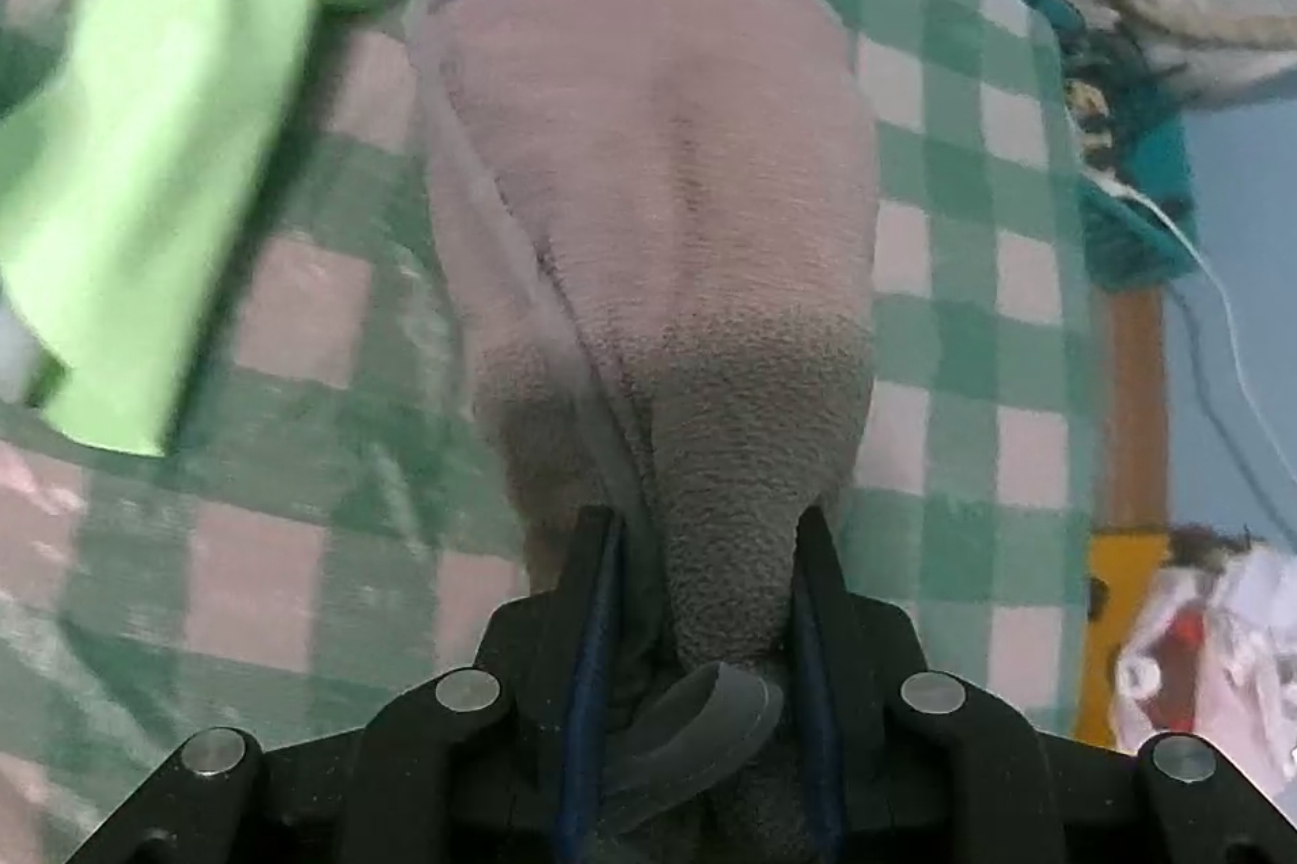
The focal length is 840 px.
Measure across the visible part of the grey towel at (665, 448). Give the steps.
True size ≈ 5.6 cm
Edge pixels: (505, 468), (863, 425)
Size in pixels = √((863 − 505)² + (468 − 425)²) = 361 px
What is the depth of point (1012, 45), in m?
0.343
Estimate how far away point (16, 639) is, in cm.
12.7
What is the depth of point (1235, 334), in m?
0.843
